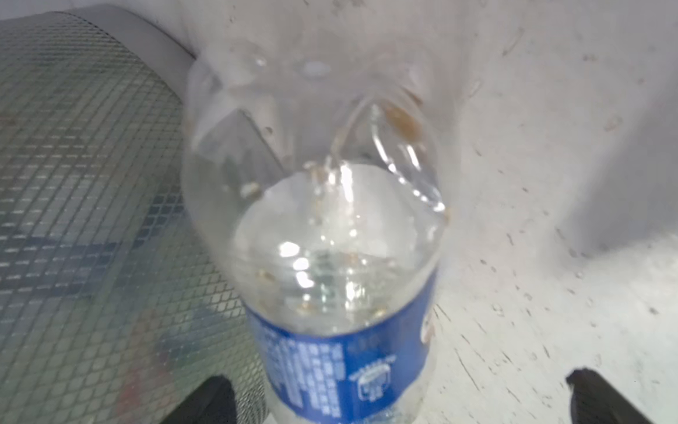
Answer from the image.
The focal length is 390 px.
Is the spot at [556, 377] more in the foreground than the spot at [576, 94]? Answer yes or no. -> no
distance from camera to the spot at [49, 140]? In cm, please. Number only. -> 13.0
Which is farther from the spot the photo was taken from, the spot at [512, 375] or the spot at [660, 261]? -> spot at [512, 375]
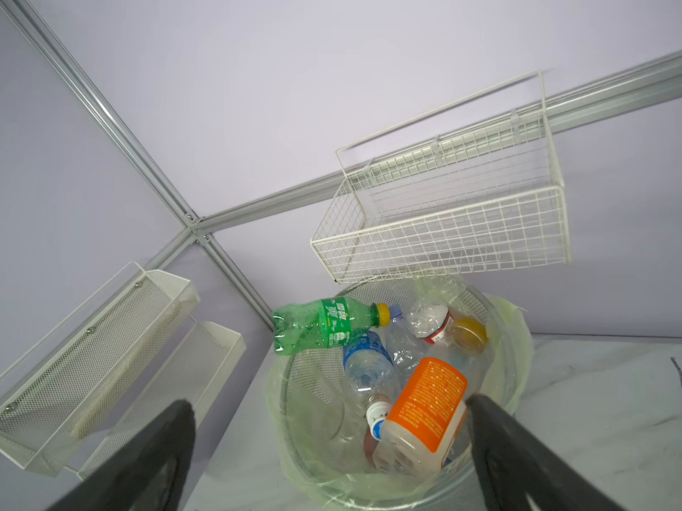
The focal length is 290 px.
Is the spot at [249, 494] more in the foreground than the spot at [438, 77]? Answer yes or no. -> no
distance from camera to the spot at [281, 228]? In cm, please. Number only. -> 64.2
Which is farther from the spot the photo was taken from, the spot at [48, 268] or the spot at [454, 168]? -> spot at [48, 268]
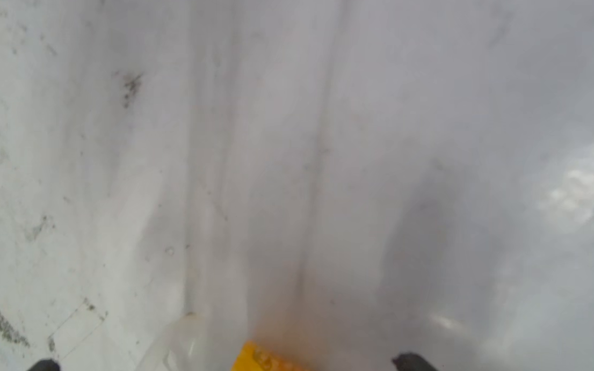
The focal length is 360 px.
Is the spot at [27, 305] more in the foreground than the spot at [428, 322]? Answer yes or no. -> no
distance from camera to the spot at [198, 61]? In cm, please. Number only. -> 10.9
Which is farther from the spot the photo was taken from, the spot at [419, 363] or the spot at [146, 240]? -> spot at [146, 240]
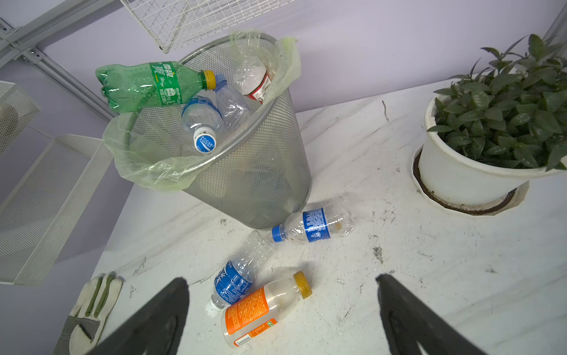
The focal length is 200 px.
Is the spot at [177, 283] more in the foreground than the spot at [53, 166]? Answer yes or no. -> yes
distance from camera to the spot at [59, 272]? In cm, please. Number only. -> 52.5
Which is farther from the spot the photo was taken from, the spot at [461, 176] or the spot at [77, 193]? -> spot at [77, 193]
